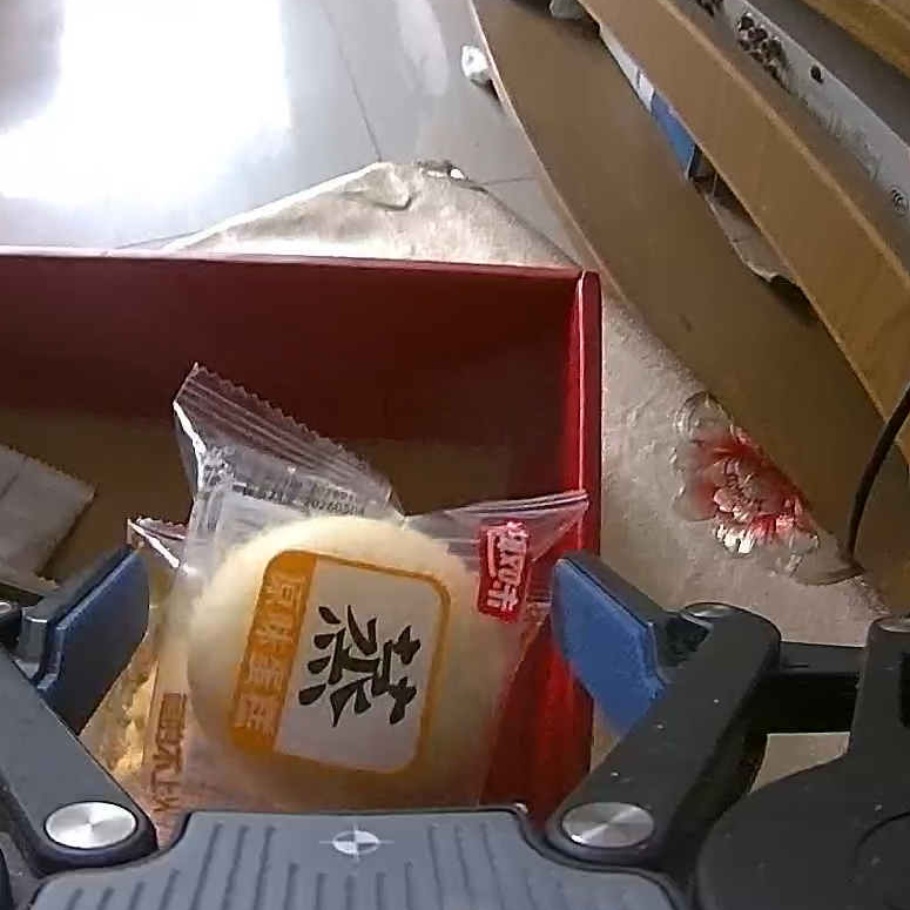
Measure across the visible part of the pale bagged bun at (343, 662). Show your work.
Physical size ≈ 5.4 cm
Edges: (188, 656), (509, 669)
Apparent size = √((509 - 188)² + (669 - 656)²) = 321 px
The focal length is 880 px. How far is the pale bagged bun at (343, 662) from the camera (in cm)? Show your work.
Distance = focal length · physical size / apparent size = 880 · 5.4 / 321 = 14.8 cm
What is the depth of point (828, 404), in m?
0.46
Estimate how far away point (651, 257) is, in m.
0.55
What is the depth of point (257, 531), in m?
0.15
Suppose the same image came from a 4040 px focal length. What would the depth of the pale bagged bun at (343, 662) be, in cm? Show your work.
Distance = focal length · physical size / apparent size = 4040 · 5.4 / 321 = 68.0 cm
